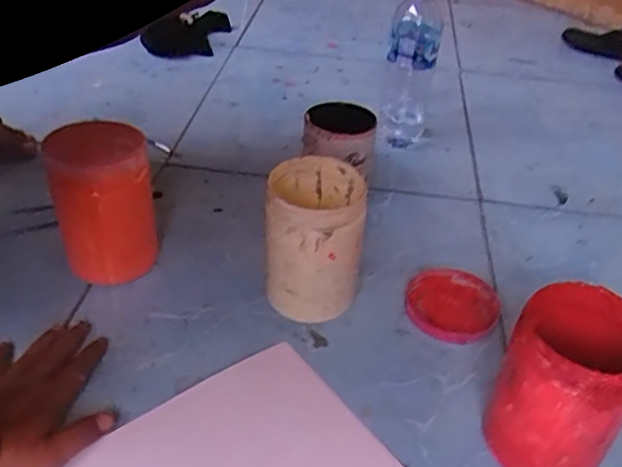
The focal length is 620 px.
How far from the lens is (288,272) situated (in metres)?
0.55

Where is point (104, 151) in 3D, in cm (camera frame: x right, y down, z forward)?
(-18.2, -7.2, 54.6)

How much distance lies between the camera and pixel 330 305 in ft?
1.86

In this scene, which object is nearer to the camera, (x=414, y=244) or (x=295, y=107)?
(x=414, y=244)

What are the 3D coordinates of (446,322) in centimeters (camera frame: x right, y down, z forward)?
(12.8, 8.4, 58.4)

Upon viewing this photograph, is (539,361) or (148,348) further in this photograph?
(148,348)

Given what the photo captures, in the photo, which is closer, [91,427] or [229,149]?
[91,427]

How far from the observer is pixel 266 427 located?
500 millimetres

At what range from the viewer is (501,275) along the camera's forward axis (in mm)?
649

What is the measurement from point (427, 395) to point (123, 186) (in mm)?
325

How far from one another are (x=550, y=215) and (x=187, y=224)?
1.446ft

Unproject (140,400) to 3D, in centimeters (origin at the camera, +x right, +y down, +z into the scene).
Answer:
(-14.1, 13.8, 51.4)

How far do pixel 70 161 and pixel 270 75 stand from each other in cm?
53.0

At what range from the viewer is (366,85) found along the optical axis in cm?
95.5

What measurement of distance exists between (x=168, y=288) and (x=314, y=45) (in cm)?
66.7

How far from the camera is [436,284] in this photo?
61.9 centimetres

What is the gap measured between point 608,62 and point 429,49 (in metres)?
0.53

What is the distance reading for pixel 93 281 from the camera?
2.008ft

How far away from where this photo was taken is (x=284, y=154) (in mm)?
831

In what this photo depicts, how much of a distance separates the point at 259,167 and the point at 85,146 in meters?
0.29

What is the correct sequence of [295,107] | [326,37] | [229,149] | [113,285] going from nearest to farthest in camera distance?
[113,285], [229,149], [295,107], [326,37]

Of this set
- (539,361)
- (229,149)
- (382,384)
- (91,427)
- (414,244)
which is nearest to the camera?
(539,361)

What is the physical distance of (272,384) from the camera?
52.7 centimetres
